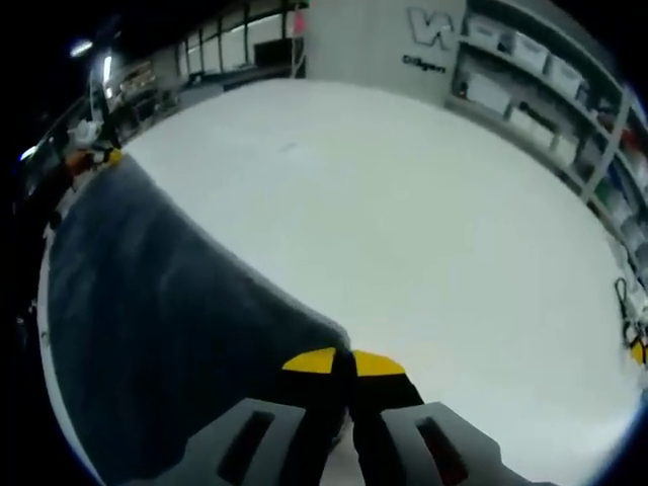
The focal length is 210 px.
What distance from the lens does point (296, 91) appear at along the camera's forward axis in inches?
20.74

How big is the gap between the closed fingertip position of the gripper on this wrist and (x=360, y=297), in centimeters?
3.1

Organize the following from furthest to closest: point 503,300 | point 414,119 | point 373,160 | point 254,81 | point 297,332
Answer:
point 254,81 > point 414,119 > point 373,160 > point 503,300 > point 297,332

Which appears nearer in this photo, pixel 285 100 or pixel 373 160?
pixel 373 160

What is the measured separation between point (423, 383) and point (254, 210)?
198 millimetres

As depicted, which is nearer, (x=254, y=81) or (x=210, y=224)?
(x=210, y=224)

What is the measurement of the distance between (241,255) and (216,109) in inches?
22.58

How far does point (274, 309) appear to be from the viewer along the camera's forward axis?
0.419 ft

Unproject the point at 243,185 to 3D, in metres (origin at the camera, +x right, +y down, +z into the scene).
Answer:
(-0.103, -0.074, 0.213)

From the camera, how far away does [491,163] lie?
0.315m

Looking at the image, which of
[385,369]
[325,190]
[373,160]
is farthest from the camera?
[373,160]

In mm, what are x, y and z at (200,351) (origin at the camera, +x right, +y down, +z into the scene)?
(-84, 61, 103)

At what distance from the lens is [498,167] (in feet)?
1.017

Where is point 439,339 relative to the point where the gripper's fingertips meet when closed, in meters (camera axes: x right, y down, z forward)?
(0.059, 0.005, 0.001)

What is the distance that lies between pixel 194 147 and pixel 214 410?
0.389 m

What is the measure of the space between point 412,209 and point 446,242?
48mm

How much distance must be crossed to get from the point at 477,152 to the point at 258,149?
1.332 ft

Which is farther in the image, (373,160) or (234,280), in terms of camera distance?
(373,160)

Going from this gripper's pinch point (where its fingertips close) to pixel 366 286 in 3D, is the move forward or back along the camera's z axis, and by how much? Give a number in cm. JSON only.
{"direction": "forward", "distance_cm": 2.4}

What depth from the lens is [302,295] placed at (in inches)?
5.62

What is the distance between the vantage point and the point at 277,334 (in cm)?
11.7

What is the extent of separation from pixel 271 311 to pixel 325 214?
0.101m

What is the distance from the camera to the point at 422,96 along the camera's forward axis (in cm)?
169.9

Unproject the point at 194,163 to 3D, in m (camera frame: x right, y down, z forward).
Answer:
(-0.212, -0.134, 0.249)

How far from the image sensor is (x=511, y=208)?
0.232 meters

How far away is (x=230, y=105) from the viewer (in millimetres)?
453

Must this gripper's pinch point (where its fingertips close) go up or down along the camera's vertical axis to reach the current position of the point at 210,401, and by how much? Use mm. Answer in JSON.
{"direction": "down", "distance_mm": 29}
